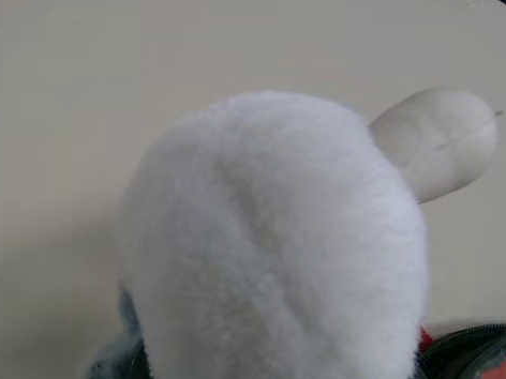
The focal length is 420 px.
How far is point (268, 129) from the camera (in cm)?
7.8
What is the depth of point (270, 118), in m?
0.08
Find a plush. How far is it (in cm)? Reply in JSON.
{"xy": [271, 229], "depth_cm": 7.1}
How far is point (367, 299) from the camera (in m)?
0.07
